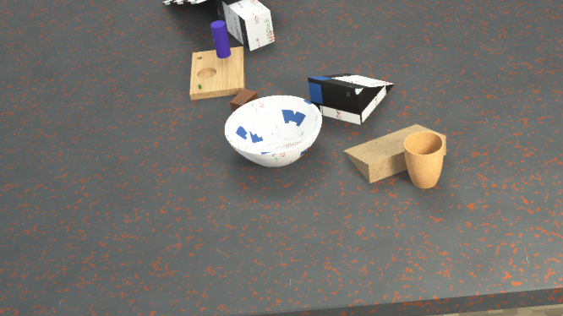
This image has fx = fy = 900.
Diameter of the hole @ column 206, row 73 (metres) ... 0.029 m
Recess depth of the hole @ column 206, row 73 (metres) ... 0.007 m
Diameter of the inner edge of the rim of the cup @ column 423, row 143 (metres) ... 0.044 m
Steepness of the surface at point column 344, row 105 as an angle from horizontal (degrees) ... 90°
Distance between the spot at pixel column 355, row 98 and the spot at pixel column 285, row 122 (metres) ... 0.100 m
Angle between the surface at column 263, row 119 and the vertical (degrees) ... 35°
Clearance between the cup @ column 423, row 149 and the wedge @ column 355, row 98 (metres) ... 0.123 m
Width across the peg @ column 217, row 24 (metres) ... 0.022 m
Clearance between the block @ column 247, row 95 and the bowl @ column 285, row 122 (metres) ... 0.048 m
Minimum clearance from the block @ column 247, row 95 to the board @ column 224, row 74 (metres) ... 0.009 m
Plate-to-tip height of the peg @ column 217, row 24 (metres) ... 0.053 m
